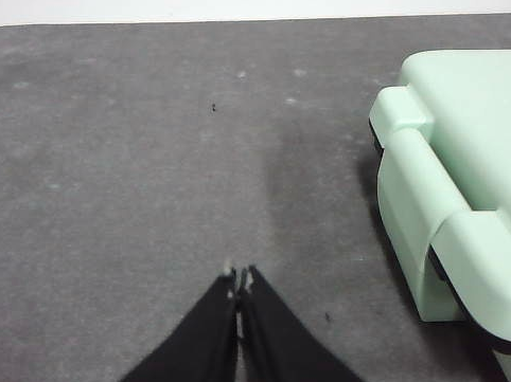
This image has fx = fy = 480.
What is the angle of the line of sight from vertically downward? About 53 degrees.
